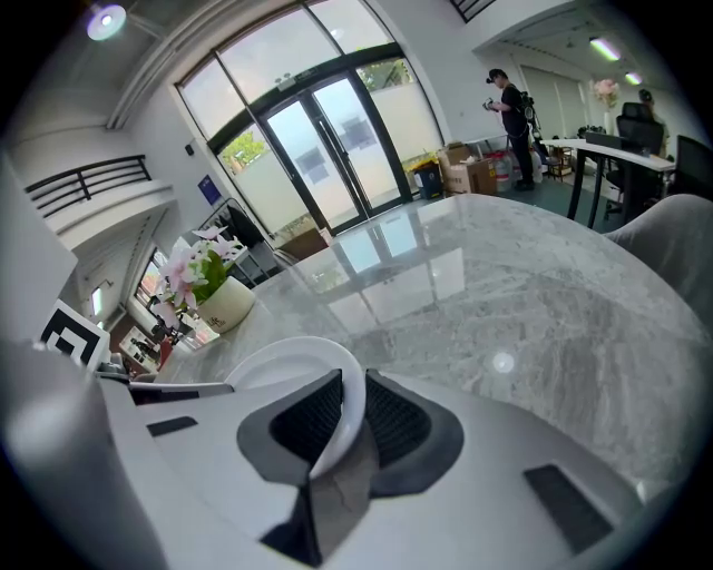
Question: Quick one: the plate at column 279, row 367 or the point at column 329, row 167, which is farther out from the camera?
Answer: the point at column 329, row 167

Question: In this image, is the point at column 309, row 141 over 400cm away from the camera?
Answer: no

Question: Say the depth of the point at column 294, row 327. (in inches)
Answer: 8.0in

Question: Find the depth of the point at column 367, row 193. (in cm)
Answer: 256.8cm

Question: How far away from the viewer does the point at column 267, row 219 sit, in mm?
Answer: 2700mm

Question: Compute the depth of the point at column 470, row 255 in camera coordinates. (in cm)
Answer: 15.5cm

